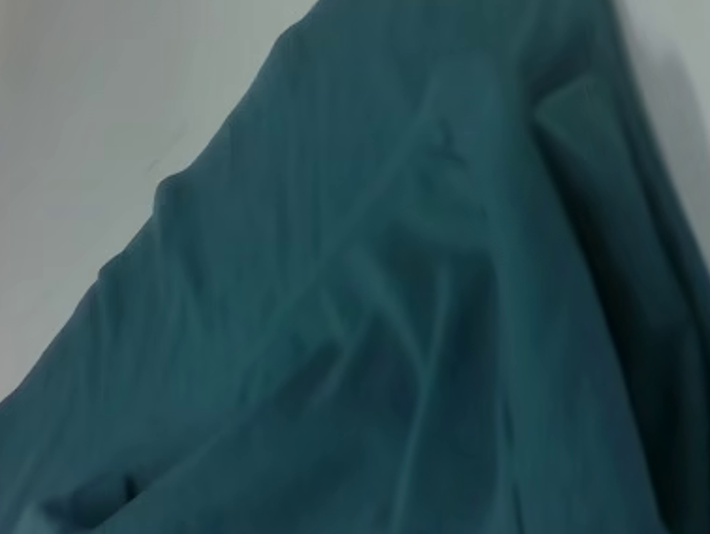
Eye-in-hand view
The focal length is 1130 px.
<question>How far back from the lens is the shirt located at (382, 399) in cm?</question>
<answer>The z-distance from the camera to the shirt located at (382, 399) is 36.2 centimetres.</answer>
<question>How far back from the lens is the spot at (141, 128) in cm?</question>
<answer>The z-distance from the camera to the spot at (141, 128) is 67.5 centimetres.</answer>
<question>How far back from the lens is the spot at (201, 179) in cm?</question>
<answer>The z-distance from the camera to the spot at (201, 179) is 55.0 centimetres.</answer>
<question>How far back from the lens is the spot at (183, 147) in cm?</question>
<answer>The z-distance from the camera to the spot at (183, 147) is 60.4 centimetres.</answer>
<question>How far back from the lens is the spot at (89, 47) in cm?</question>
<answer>The z-distance from the camera to the spot at (89, 47) is 83.2 centimetres.</answer>
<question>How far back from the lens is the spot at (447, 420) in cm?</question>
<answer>The z-distance from the camera to the spot at (447, 420) is 32.7 centimetres.</answer>
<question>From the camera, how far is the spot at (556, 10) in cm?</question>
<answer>Measured from the camera, the spot at (556, 10) is 35.7 centimetres away.</answer>
